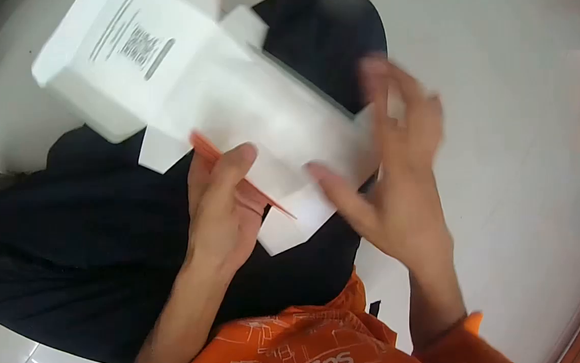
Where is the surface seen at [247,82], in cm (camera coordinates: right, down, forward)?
(-3.4, -8.4, 25.1)

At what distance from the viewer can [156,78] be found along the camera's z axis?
0.800 feet

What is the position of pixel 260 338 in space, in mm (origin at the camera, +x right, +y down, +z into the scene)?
(-28, 171, 310)

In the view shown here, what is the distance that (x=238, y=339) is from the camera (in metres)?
0.299

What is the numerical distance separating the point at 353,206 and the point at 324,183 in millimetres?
27

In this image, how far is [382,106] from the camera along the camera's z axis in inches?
8.32

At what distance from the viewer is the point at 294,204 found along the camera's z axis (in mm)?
286

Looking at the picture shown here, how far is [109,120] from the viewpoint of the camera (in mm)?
237

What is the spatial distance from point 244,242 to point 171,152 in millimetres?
102

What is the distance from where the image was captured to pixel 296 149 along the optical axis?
10.78 inches

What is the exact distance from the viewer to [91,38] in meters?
0.224

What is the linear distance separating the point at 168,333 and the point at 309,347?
14.2 cm

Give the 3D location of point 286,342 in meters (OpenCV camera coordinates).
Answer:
(0.000, 0.171, 0.301)

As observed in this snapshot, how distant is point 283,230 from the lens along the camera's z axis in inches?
11.44

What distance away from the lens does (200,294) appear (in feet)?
0.814

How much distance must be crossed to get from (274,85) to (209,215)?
0.393ft
